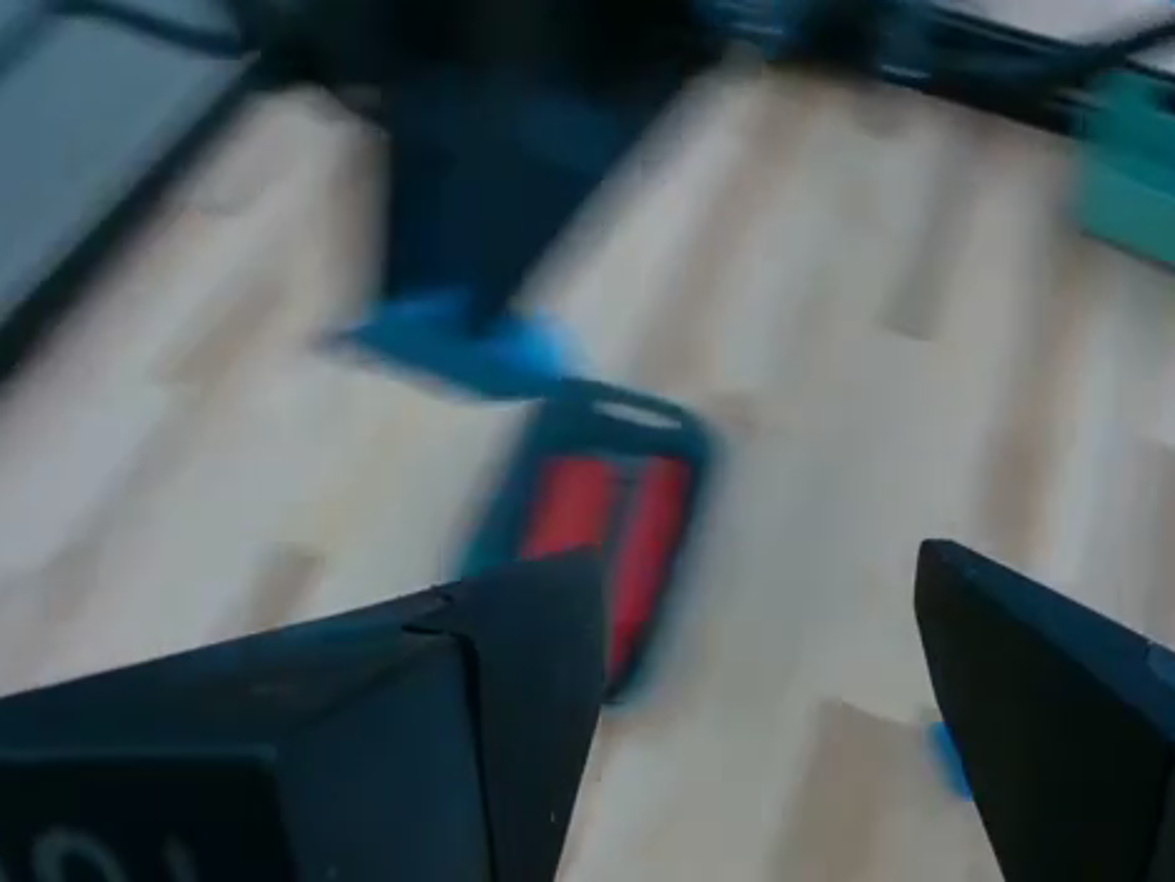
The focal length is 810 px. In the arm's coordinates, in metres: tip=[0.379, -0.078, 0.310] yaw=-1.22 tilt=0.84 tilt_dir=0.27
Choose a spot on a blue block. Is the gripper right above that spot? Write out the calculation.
Blue block: at (512, 364)
Where the gripper would land: (654, 784)
Offset right in the image ≈ -0.043 m
Offset up in the image ≈ 0.052 m
Image right, in the arm's axes = (cos(yaw), sin(yaw)) = (cos(-1.22), sin(-1.22)) = (0.344, -0.939)
Image up, in the arm's axes = (-sin(yaw), cos(yaw)) = (0.939, 0.344)
Move = offset right * image right + offset up * image up = -0.043 * (0.344, -0.939) + 0.052 * (0.939, 0.344) = (0.034, 0.058) m
Goal = tip + move = (0.379, -0.078) + (0.034, 0.058) = (0.413, -0.020) m
Length of the move = sqrt(0.034^2 + 0.058^2) = 0.067 m
Lined up (within 0.02 m)? 0.067 >= 0.02, so no
